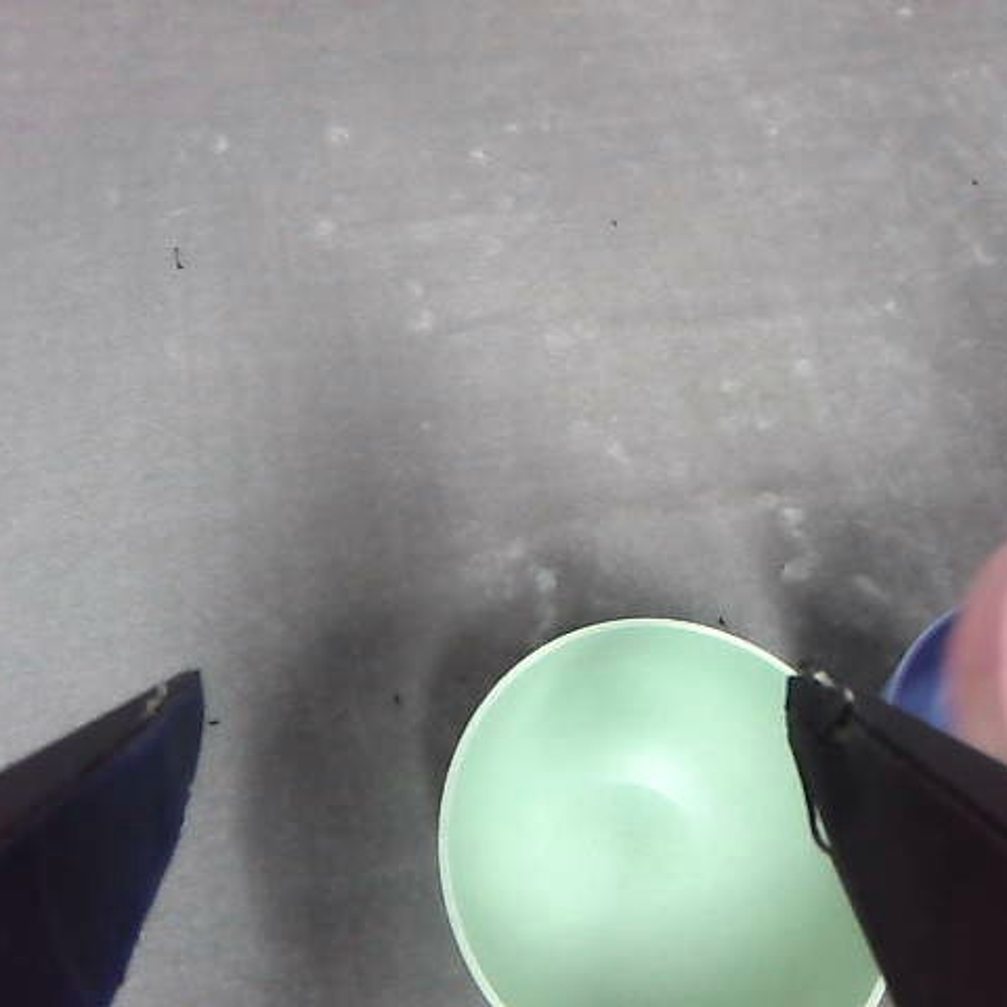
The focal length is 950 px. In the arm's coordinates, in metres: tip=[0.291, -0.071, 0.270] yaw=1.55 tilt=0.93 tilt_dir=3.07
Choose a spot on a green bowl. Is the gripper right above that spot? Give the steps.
Green bowl: at (634, 861)
Where the gripper would land: (455, 928)
Offset right in the image: about 0.069 m
Offset up in the image: about 0.033 m
Image right, in the arm's axes = (cos(yaw), sin(yaw)) = (cos(1.55), sin(1.55)) = (0.021, 1.000)
Image up, in the arm's axes = (-sin(yaw), cos(yaw)) = (-1.000, 0.021)
Move = offset right * image right + offset up * image up = 0.069 * (0.021, 1.000) + 0.033 * (-1.000, 0.021) = (-0.032, 0.070) m
Target = tip + move = (0.291, -0.071) + (-0.032, 0.070) = (0.259, -0.001) m
Distance to move = sqrt((-0.032)^2 + 0.070^2) = 0.077 m
Lined up (within 0.02 m)? 0.077 >= 0.02, so no
